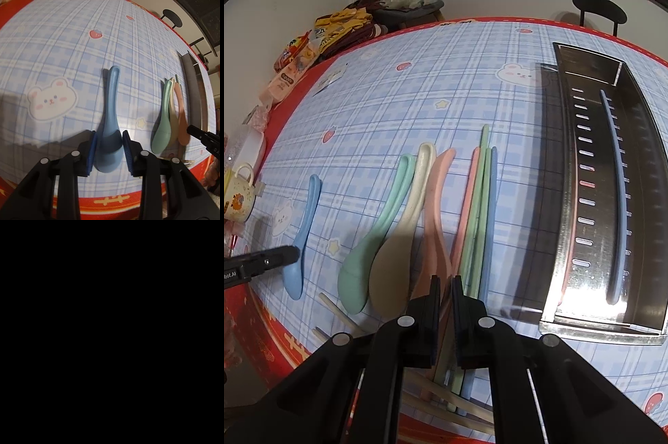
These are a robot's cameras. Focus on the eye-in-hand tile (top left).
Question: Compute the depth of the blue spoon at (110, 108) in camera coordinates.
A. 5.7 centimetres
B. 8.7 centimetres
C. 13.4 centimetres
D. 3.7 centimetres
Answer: C.

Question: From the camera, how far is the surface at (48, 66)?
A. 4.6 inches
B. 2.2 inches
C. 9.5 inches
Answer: A.

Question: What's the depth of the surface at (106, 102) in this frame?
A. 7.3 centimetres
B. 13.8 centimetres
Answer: B.

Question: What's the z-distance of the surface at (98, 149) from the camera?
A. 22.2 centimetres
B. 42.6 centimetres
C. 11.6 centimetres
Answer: C.

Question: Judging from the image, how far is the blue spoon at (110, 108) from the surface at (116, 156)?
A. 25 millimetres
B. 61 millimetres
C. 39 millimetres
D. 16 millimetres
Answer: B.

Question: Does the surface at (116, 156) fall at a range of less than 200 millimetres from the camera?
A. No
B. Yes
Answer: B.

